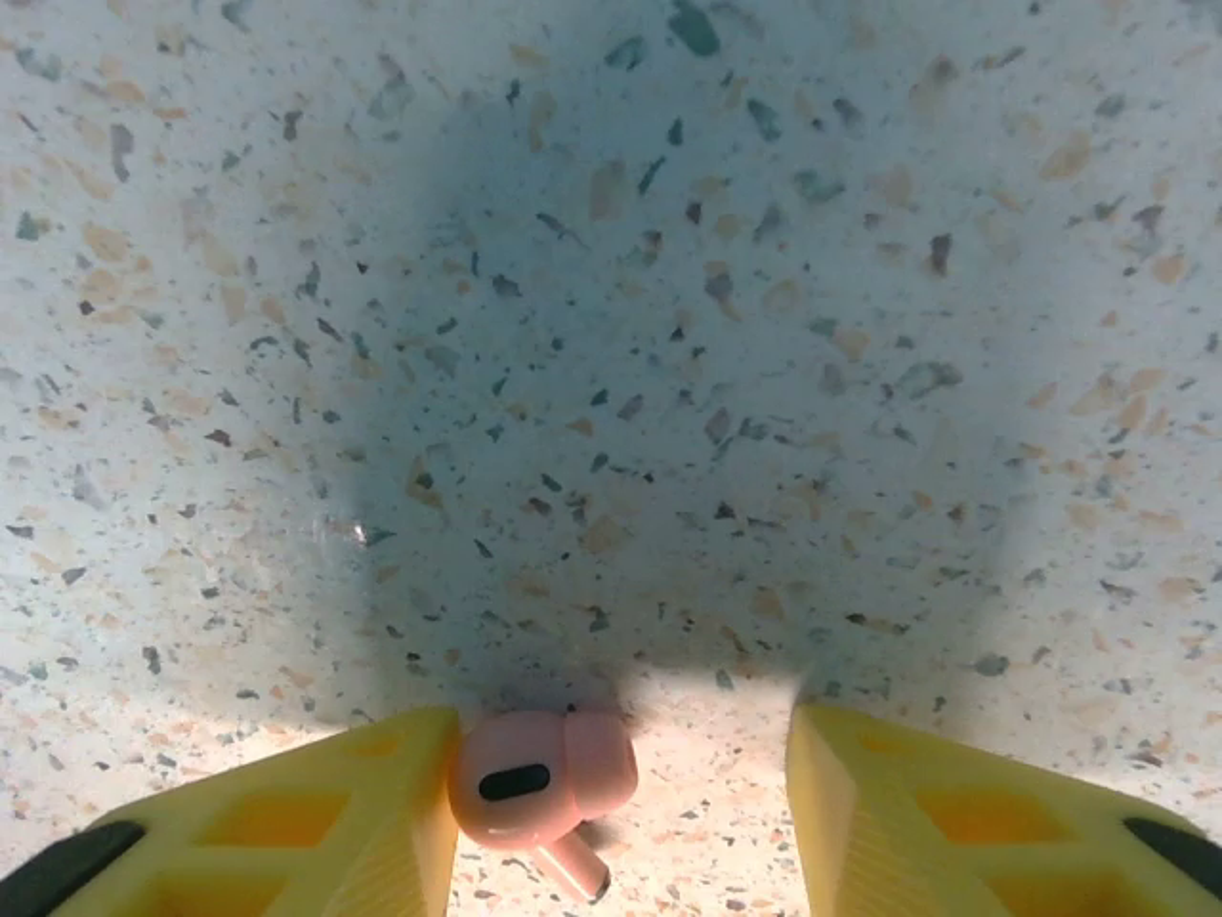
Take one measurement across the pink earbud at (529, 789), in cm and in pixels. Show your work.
Real size ≈ 1.9 cm
Endpoints: (452, 769), (611, 811)
Apparent size = sqrt((611 - 452)^2 + (811 - 769)^2) = 164 px
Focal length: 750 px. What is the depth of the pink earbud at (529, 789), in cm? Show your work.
Depth = focal length * real size / apparent size = 750 * 1.9 / 164 = 8.7 cm
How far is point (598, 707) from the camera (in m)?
0.093
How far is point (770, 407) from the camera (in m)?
0.075
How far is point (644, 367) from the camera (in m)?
0.075
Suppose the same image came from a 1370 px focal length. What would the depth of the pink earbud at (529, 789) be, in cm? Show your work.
Depth = focal length * real size / apparent size = 1370 * 1.9 / 164 = 15.9 cm
